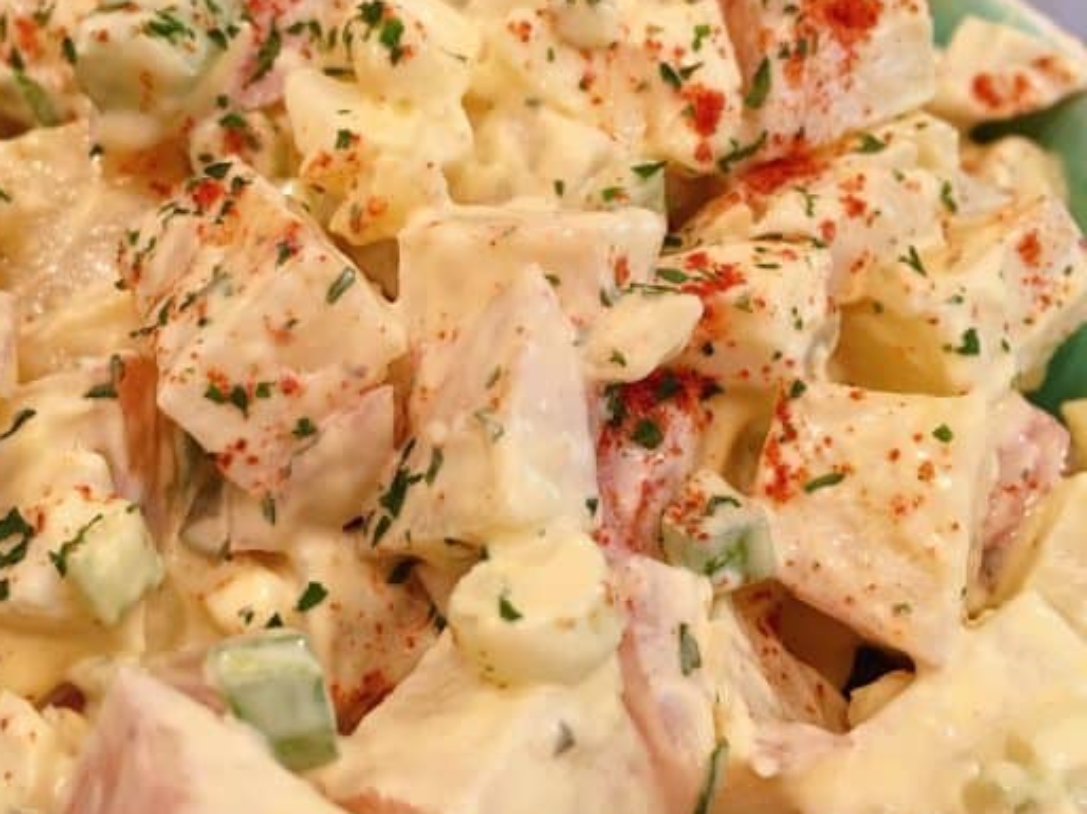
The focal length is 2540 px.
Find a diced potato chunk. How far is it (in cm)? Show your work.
Location: (252, 322)
Opposite edges: (197, 178), (299, 449)
Span in the image = sqrt((299 - 197)^2 + (449 - 178)^2) = 290 px
Actual span ≈ 2.6 cm
Depth = focal length * actual span / span in the image = 2540 * 2.6 / 290 = 22.8 cm
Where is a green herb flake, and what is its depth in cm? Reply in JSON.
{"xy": [703, 802], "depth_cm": 21.9}
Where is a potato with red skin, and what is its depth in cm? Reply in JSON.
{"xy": [823, 30], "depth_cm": 26.4}
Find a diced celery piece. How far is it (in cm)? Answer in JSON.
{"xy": [157, 37], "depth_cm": 24.8}
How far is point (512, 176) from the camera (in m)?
0.25
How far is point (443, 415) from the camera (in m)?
0.23
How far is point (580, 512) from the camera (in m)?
0.22
